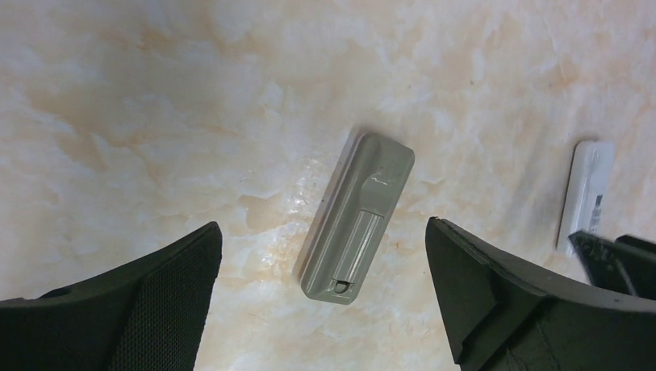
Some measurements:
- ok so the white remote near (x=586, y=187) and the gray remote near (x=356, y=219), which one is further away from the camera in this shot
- Looks like the white remote.
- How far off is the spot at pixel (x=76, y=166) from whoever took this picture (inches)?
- I'd say 7.6in.
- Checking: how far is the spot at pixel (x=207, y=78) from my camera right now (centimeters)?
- The spot at pixel (x=207, y=78) sits about 20.8cm away.
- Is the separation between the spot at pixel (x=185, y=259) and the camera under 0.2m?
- Yes
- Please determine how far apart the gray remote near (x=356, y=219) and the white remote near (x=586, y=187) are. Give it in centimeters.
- Somewhere around 28.0cm.
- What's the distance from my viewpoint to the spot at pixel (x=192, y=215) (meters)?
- The spot at pixel (x=192, y=215) sits about 0.225m away.
